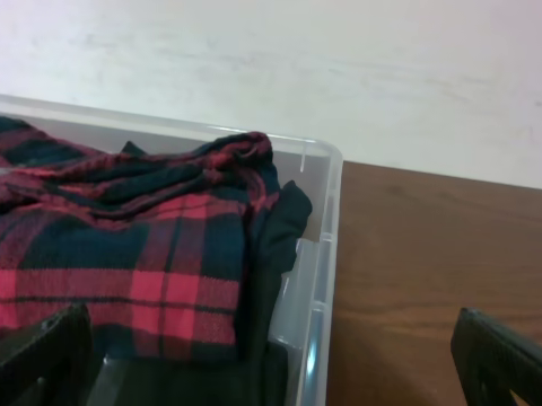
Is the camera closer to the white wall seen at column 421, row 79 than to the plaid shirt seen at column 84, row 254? no
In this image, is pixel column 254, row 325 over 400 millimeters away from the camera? no
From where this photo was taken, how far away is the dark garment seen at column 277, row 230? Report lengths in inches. 9.1 inches
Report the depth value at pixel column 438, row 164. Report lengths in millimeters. 593 millimeters
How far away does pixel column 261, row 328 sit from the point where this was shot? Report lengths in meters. 0.178 meters
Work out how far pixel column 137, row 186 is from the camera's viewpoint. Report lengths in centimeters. 22.5 centimeters
